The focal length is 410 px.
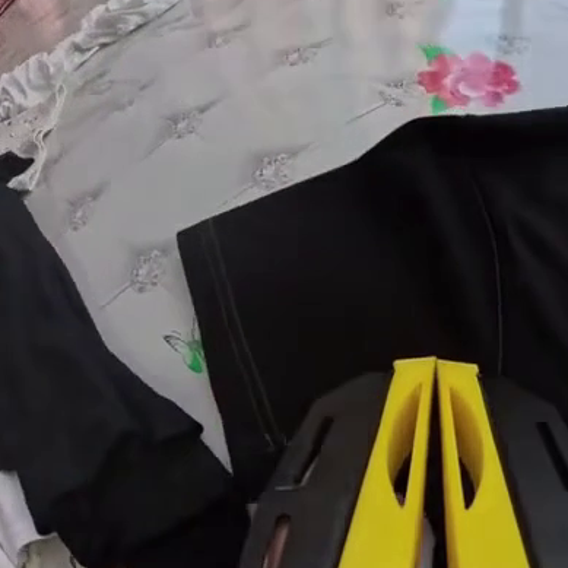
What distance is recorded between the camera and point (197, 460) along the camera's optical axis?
207 millimetres

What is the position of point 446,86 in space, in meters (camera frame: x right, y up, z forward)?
(0.109, 0.154, 0.281)

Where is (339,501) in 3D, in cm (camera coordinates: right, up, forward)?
(0.9, -4.2, 7.3)

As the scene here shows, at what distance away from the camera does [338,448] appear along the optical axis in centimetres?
8.6

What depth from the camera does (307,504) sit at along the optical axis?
74 mm

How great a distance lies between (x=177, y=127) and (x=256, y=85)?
2.88 inches

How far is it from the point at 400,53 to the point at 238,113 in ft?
0.452

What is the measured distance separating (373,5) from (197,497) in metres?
0.427

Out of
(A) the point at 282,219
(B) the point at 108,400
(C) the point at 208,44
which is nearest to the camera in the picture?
(B) the point at 108,400

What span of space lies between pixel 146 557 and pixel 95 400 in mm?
83

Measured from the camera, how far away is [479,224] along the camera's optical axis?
0.712 feet

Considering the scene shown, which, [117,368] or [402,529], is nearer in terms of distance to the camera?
[402,529]

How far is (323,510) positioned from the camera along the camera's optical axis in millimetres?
72

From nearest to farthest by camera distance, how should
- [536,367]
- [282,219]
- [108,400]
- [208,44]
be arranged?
[536,367] → [108,400] → [282,219] → [208,44]

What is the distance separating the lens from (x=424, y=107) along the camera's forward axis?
0.909 feet

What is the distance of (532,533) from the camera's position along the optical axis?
5.4cm

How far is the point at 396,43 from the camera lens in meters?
0.320

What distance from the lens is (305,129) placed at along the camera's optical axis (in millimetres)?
300

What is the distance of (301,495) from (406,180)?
0.680 feet

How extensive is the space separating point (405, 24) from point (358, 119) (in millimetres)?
132

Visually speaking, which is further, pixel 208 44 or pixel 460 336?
pixel 208 44

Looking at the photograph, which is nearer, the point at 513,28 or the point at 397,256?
the point at 397,256

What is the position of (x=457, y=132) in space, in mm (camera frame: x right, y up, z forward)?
(102, 101, 240)
